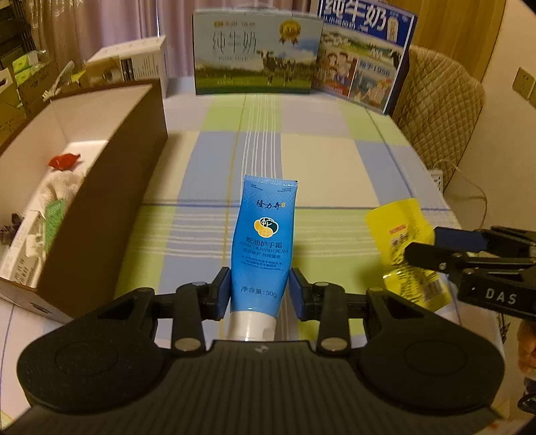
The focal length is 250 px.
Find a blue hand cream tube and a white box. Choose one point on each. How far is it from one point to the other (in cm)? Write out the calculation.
Blue hand cream tube: at (261, 256), depth ≈ 15.2 cm
White box: at (142, 58), depth ≈ 40.9 cm
Offset in the image plane ≈ 43.3 cm
Depth offset = 40.9 - 15.2 = 25.7 cm
Total distance = sqrt(offset in the image plane^2 + depth offset^2) = sqrt(43.3^2 + 25.7^2) = 50.4 cm
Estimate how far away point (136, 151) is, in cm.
28.1
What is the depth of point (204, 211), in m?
0.317
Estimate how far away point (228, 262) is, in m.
0.272
